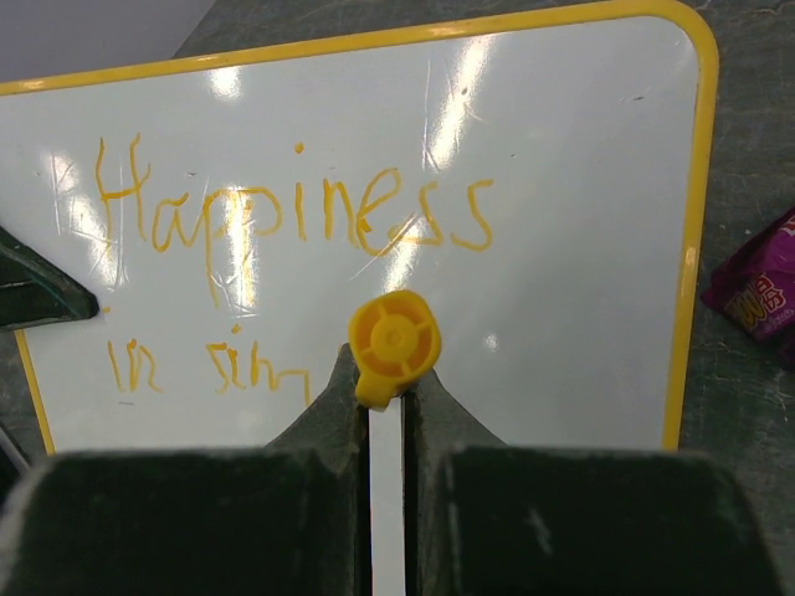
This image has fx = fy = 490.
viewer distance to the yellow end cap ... 7 cm
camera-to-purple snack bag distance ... 23 cm
